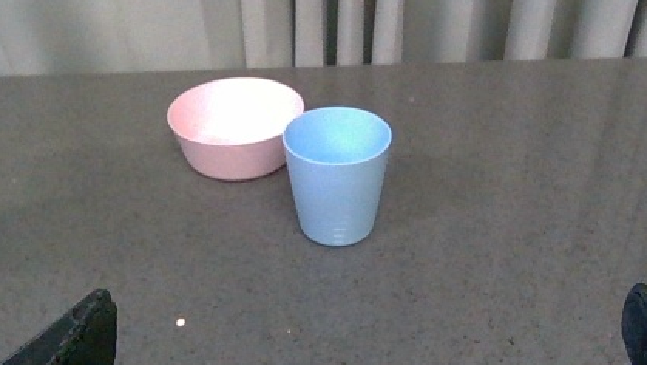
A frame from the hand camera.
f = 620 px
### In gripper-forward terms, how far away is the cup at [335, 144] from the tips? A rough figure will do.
roughly 13 inches

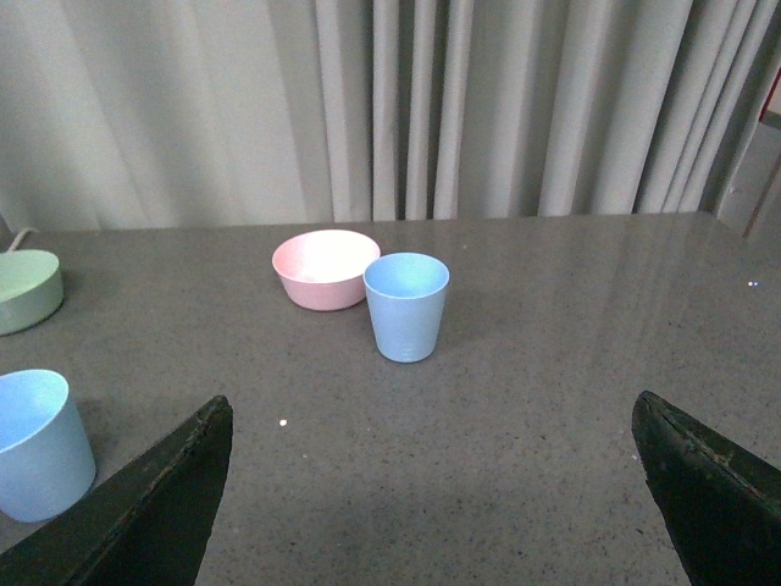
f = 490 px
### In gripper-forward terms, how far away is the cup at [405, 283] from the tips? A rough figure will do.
roughly 13 inches

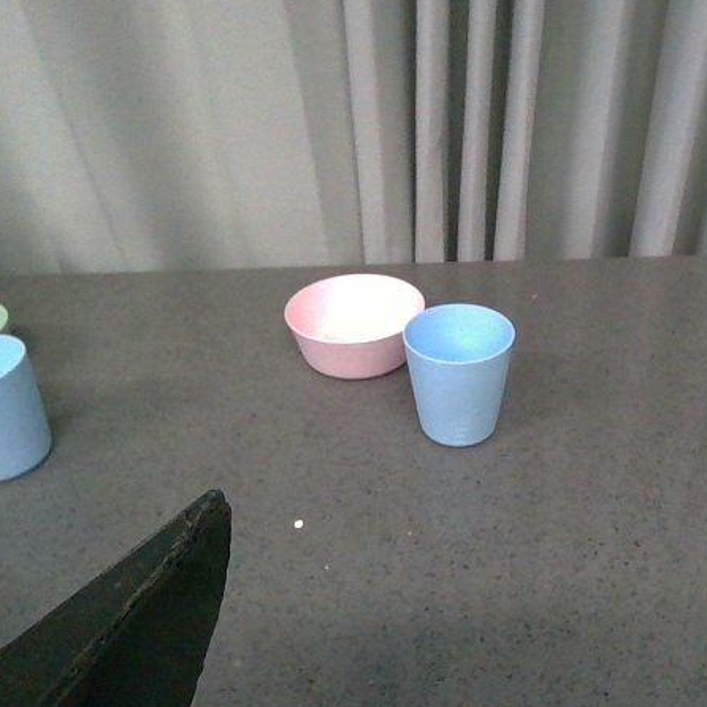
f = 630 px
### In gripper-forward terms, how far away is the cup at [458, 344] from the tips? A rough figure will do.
roughly 13 inches

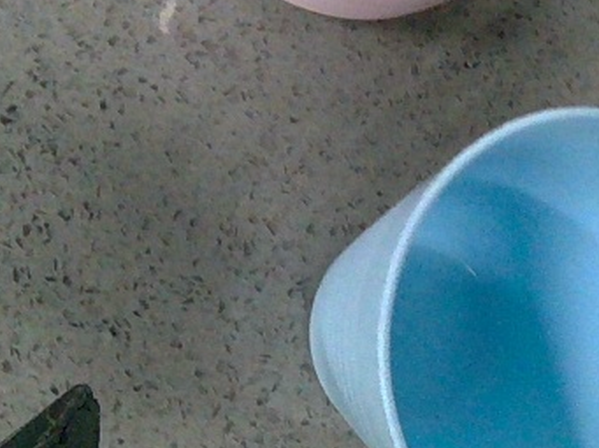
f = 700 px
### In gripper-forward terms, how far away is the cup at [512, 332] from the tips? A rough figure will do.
roughly 3 inches

